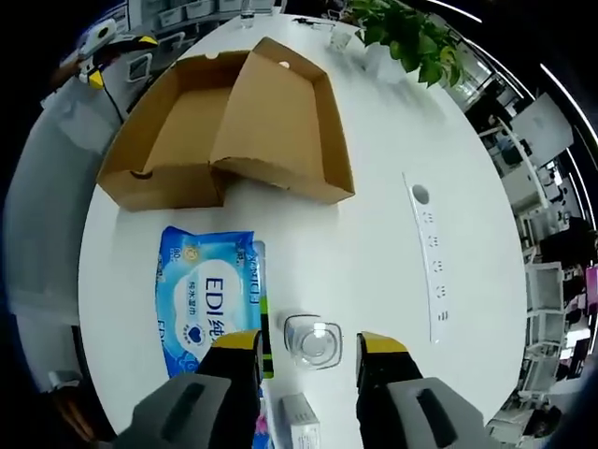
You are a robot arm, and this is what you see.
[INFO] sensor-to-surface at (279, 338) distance: 20.1 cm
[INFO] depth at the surface at (198, 195): 19.1 cm
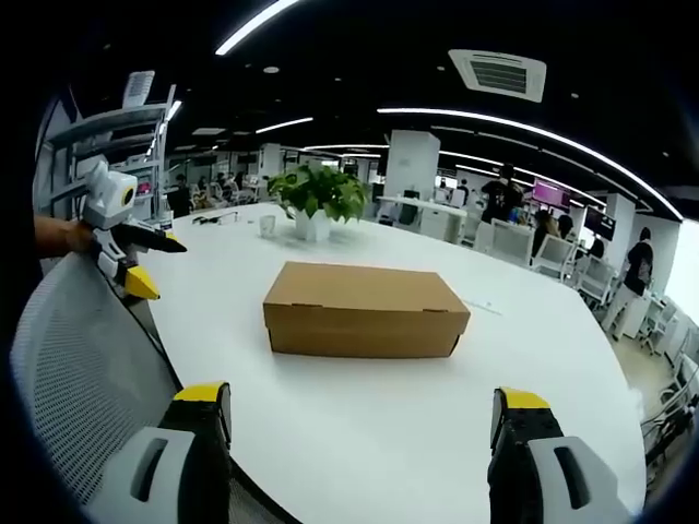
[INFO] sensor-to-surface at (406, 107) distance: 328.8 cm
[INFO] depth at the surface at (379, 350): 33.5 cm
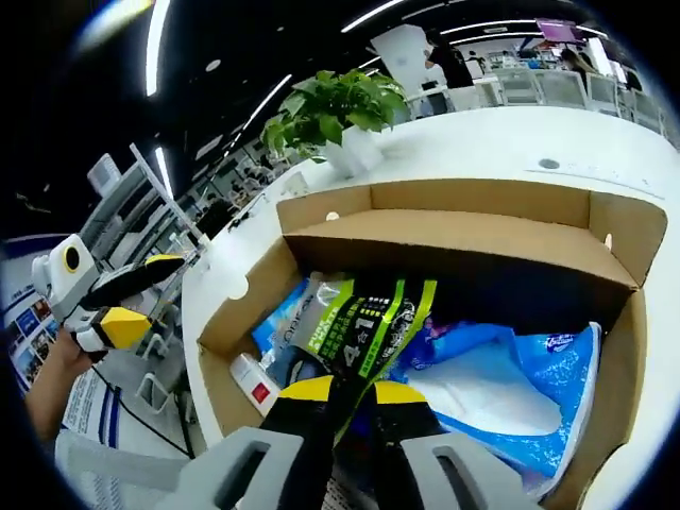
[INFO] sensor-to-surface at (233, 168) distance: 505.4 cm
[INFO] depth at the surface at (312, 181): 78.4 cm
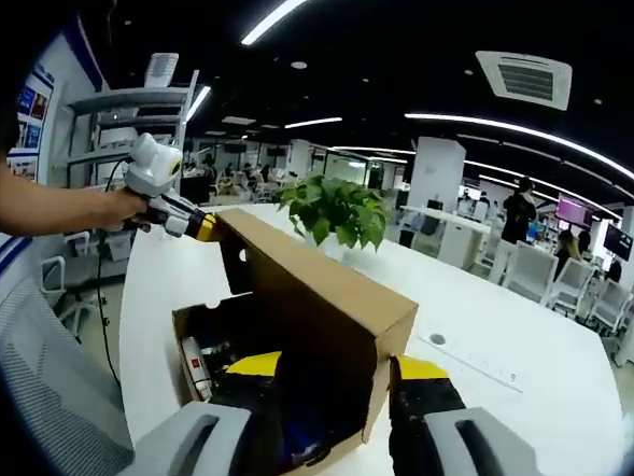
[INFO] sensor-to-surface at (432, 147) distance: 484.5 cm
[INFO] depth at the surface at (241, 129): 568.5 cm
